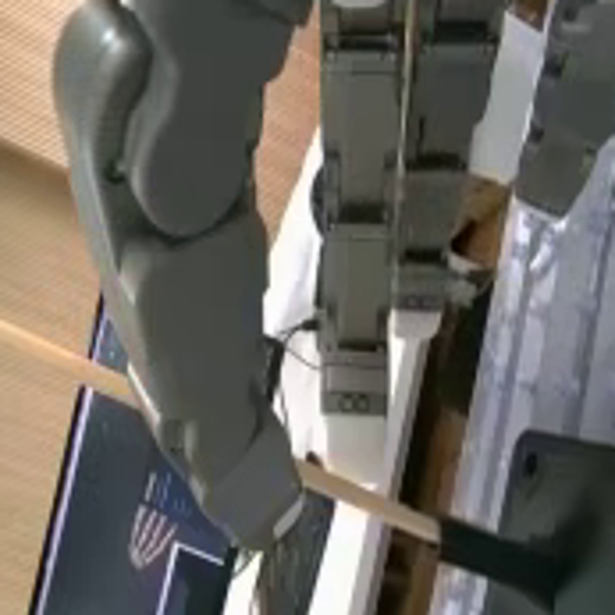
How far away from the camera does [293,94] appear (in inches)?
110.33

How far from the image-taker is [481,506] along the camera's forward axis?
8.36 inches

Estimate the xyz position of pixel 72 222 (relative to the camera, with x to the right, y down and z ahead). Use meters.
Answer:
(-1.276, -0.348, 2.726)

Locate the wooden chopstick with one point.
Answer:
(364,499)

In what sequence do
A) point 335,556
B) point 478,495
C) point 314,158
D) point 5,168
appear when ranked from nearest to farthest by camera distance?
point 478,495 < point 335,556 < point 314,158 < point 5,168

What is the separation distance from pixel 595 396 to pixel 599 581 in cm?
5.7

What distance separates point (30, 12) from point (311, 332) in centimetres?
226.3

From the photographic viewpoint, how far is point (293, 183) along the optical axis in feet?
8.986

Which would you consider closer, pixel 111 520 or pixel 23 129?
pixel 111 520

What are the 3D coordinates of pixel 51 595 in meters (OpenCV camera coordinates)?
(-0.450, 0.382, 0.857)

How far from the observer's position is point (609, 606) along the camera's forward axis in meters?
0.124

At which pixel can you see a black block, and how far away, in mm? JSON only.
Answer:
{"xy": [613, 588], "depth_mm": 125}

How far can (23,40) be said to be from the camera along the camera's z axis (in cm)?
245.4

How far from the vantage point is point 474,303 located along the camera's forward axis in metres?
0.912

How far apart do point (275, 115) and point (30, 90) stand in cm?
120.7

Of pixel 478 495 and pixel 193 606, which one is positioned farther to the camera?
pixel 193 606

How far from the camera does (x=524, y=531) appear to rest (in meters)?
0.166

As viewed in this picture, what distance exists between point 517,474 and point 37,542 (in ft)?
9.528

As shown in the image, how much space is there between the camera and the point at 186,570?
2.798ft
